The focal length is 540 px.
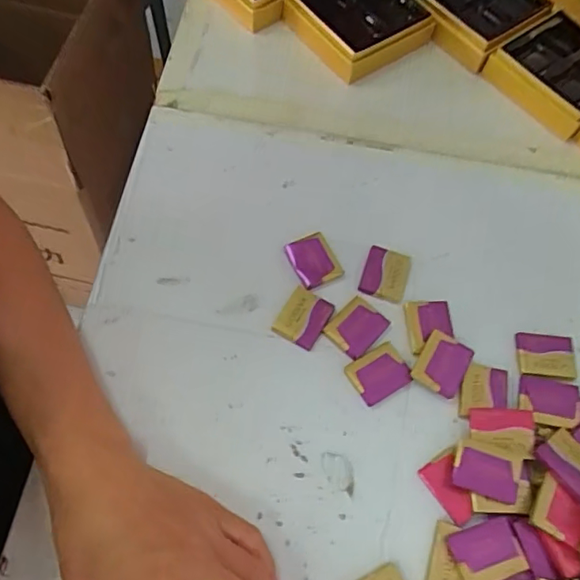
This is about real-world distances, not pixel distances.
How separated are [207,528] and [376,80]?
15.57 inches

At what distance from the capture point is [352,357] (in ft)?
1.238

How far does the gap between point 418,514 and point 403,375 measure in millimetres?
90

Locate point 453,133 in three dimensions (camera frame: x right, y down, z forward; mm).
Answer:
(137, -131, 479)

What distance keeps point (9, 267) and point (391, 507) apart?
28.7 cm

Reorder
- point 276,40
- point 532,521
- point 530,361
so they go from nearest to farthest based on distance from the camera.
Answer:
1. point 532,521
2. point 530,361
3. point 276,40

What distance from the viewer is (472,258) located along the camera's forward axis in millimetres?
434

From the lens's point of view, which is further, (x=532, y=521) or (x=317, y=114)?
(x=317, y=114)

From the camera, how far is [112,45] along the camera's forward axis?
111.1 cm

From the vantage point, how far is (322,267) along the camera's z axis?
1.320 feet

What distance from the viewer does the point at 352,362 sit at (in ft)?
1.227

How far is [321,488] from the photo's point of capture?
33.6 centimetres

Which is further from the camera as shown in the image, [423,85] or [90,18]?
[90,18]

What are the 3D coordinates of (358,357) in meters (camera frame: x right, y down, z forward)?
(0.047, 0.047, 0.377)

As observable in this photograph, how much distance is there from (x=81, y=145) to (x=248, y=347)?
3.168ft

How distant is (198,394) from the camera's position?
35.5 centimetres

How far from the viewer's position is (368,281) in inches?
15.91

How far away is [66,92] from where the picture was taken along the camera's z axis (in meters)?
1.071

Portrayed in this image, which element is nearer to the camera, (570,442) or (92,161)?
(570,442)

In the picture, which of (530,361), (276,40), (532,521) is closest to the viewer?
(532,521)

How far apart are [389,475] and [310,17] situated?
40.1cm

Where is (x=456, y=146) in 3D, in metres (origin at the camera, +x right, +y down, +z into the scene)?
(0.139, -0.119, 0.476)
